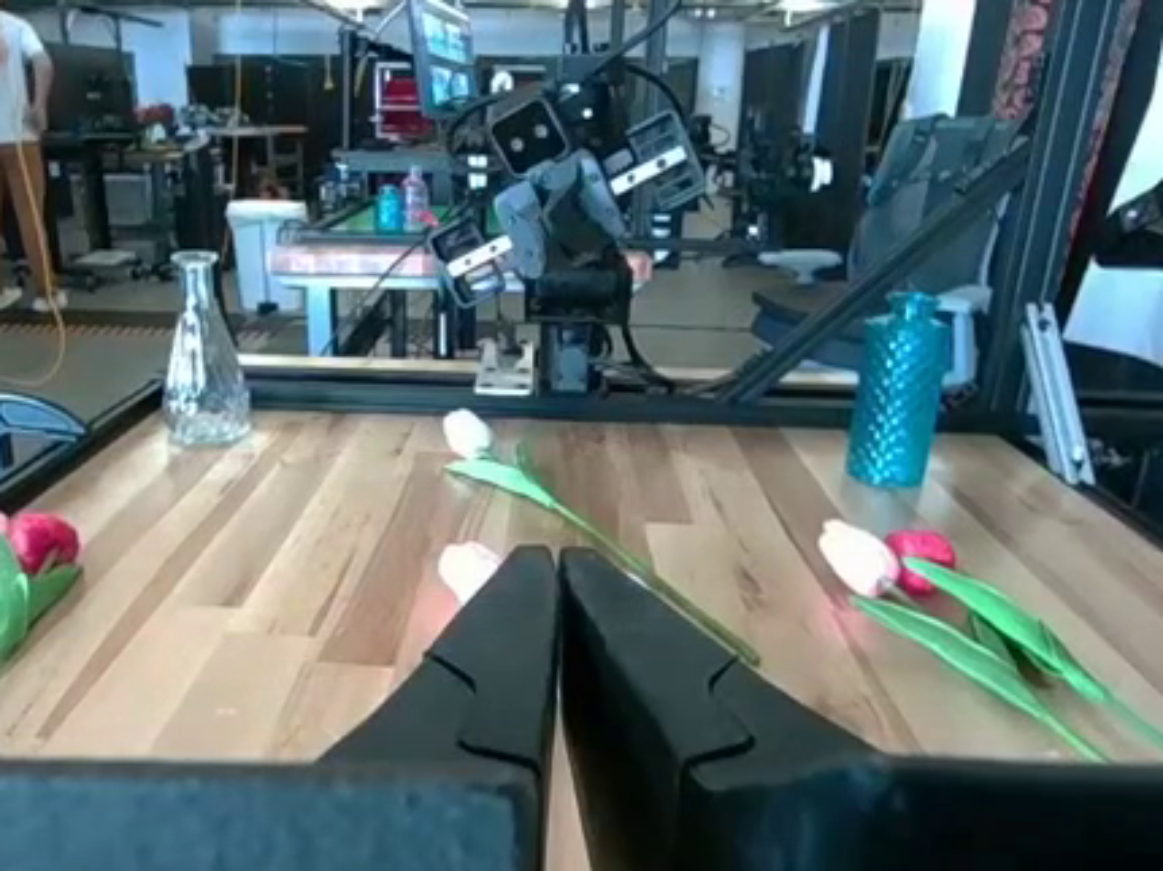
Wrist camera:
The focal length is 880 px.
**How long is the blue vase at pixel (904, 361), as best you can tell? No need to be exact.**
The estimated length of the blue vase at pixel (904, 361) is 13 centimeters.

**what's the real distance the white tulip at pixel (466, 431) to the blue vase at pixel (904, 361)
No need to be exact.**
The segment joining the white tulip at pixel (466, 431) and the blue vase at pixel (904, 361) has a length of 31 centimeters.

**What's the camera depth reading for the blue vase at pixel (904, 361)? No need to be exact.**
From the lens, the blue vase at pixel (904, 361) is about 60 centimeters away.

